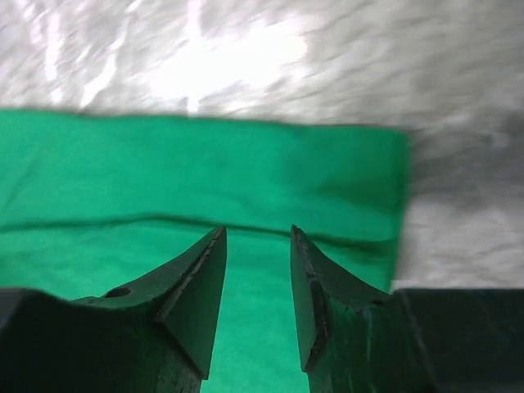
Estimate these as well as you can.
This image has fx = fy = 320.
I need to move sideways to line up with the green cloth at x=106, y=198, and the move is 11 cm left.
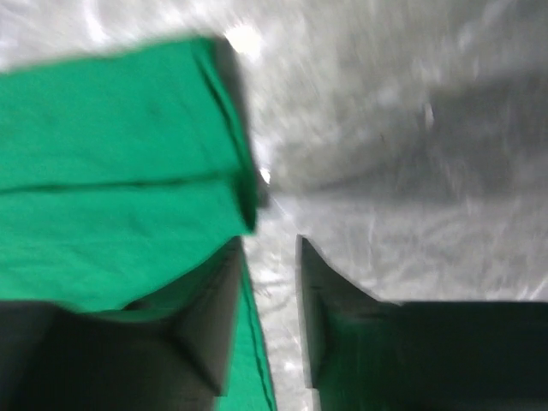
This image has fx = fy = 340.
I need to move sideways to line up with the green cloth at x=128, y=175, and the move is 8 cm left.
